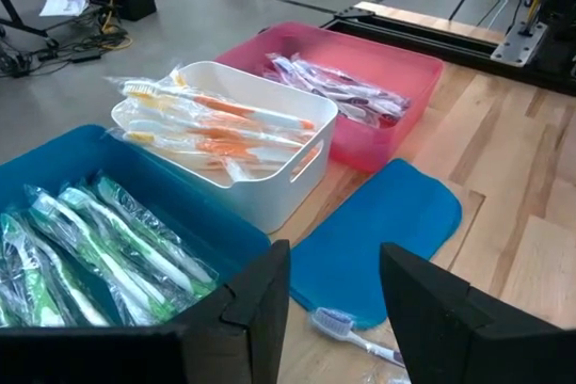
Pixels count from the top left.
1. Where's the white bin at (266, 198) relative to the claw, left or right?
left
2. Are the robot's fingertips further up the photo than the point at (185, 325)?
yes
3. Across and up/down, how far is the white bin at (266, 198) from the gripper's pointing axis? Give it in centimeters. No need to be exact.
left: 4; down: 5
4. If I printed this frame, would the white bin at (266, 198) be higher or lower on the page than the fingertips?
higher
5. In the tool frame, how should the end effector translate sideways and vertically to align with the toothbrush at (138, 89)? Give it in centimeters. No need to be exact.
left: 17; up: 4
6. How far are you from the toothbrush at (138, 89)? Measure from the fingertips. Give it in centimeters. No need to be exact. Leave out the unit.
29
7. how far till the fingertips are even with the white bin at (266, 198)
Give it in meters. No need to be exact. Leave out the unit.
0.17
